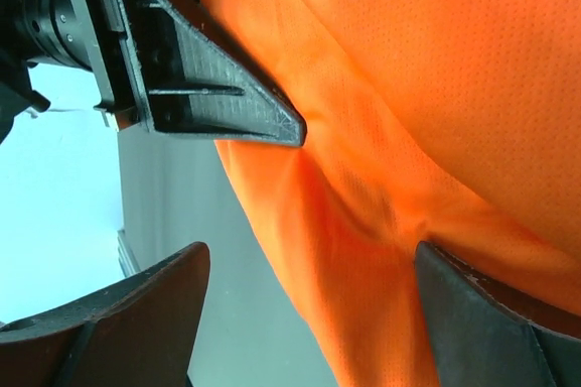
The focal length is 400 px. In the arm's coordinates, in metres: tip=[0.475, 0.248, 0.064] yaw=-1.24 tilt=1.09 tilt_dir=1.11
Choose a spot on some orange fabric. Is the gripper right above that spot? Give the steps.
Orange fabric: at (466, 86)
Going straight down, the gripper lands at: (339, 243)
Offset right in the image ~ 0.056 m
Offset up in the image ~ 0.057 m
Image right, in the arm's axes = (cos(yaw), sin(yaw)) = (cos(-1.24), sin(-1.24)) = (0.325, -0.946)
Image up, in the arm's axes = (-sin(yaw), cos(yaw)) = (0.946, 0.325)
Move = offset right * image right + offset up * image up = 0.056 * (0.325, -0.946) + 0.057 * (0.946, 0.325) = (0.072, -0.034) m
Target = tip + move = (0.475, 0.248) + (0.072, -0.034) = (0.547, 0.214) m
Distance to move = sqrt(0.072**2 + (-0.034)**2) = 0.080 m
Lined up (within 0.02 m)? 0.080 >= 0.02, so no
